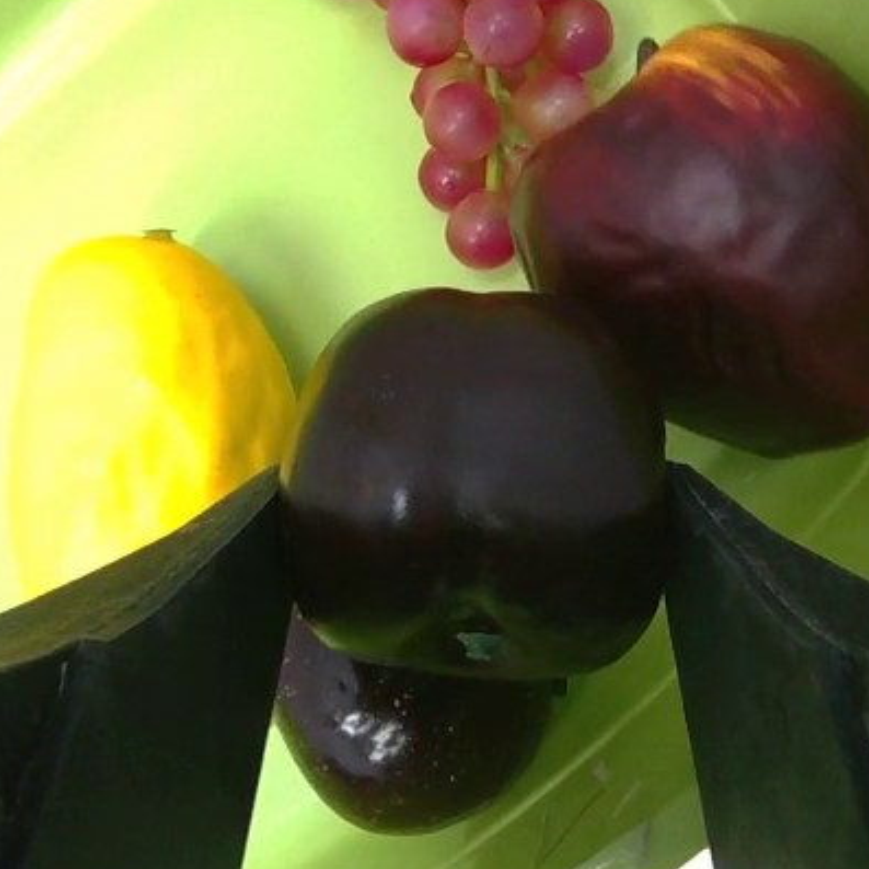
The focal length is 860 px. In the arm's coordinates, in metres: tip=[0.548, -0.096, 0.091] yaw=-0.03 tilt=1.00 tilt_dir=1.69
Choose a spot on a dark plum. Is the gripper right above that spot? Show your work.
Dark plum: at (467, 427)
Where the gripper would land: (481, 488)
Offset right in the picture: about 0.008 m
Offset up in the picture: about 0.009 m
Picture right, in the arm's axes = (cos(yaw), sin(yaw)) = (cos(-0.03), sin(-0.03)) = (1.000, -0.030)
Picture up, in the arm's axes = (-sin(yaw), cos(yaw)) = (0.030, 1.000)
Move = offset right * picture right + offset up * picture up = 0.008 * (1.000, -0.030) + 0.009 * (0.030, 1.000) = (0.008, 0.009) m
Target = tip + move = (0.548, -0.096) + (0.008, 0.009) = (0.556, -0.087) m
Length of the move = sqrt(0.008^2 + 0.009^2) = 0.012 m
Lined up (within 0.02 m)? 0.012 < 0.02, so yes
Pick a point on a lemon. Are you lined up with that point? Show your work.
Lemon: at (141, 392)
Where the gripper would land: (481, 488)
Offset right in the picture: about -0.079 m
Offset up in the picture: about 0.021 m
Picture right, in the arm's axes = (cos(yaw), sin(yaw)) = (cos(-0.03), sin(-0.03)) = (1.000, -0.030)
Picture up, in the arm's axes = (-sin(yaw), cos(yaw)) = (0.030, 1.000)
Move = offset right * picture right + offset up * picture up = -0.079 * (1.000, -0.030) + 0.021 * (0.030, 1.000) = (-0.078, 0.023) m
Target = tip + move = (0.548, -0.096) + (-0.078, 0.023) = (0.470, -0.073) m
Length of the move = sqrt((-0.078)^2 + 0.023^2) = 0.081 m
Lined up (within 0.02 m)? 0.081 >= 0.02, so no
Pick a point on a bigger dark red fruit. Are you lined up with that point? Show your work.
Bigger dark red fruit: at (740, 250)
Where the gripper would land: (481, 488)
Offset right in the picture: about 0.045 m
Offset up in the picture: about 0.039 m
Picture right, in the arm's axes = (cos(yaw), sin(yaw)) = (cos(-0.03), sin(-0.03)) = (1.000, -0.030)
Picture up, in the arm's axes = (-sin(yaw), cos(yaw)) = (0.030, 1.000)
Move = offset right * picture right + offset up * picture up = 0.045 * (1.000, -0.030) + 0.039 * (0.030, 1.000) = (0.046, 0.038) m
Target = tip + move = (0.548, -0.096) + (0.046, 0.038) = (0.594, -0.058) m
Length of the move = sqrt(0.046^2 + 0.038^2) = 0.060 m
Lined up (within 0.02 m)? 0.060 >= 0.02, so no
